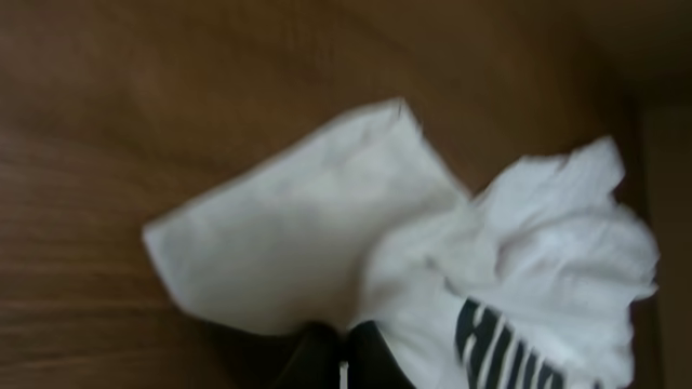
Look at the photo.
From the lens, the white fabric at pixel (344,238) is about 18.2 cm away.
